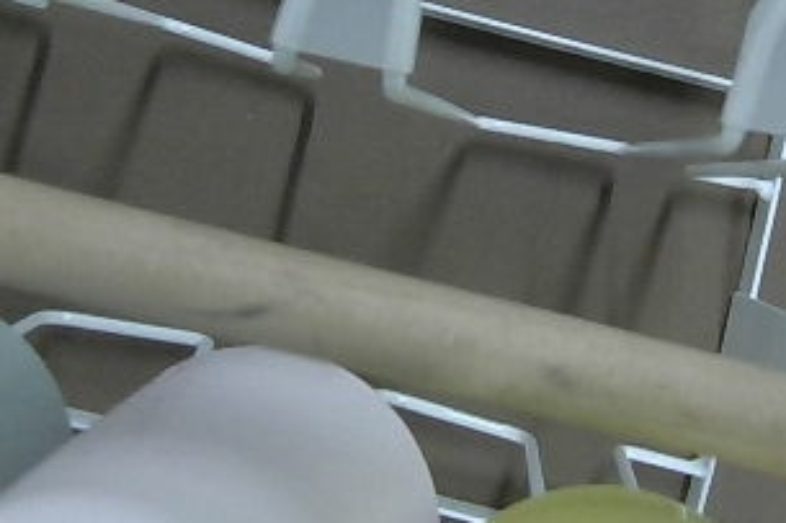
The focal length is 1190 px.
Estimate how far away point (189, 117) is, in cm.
32.2
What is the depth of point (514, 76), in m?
0.332
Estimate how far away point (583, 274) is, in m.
0.331
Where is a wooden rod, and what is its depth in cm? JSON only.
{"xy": [411, 333], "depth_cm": 15.5}
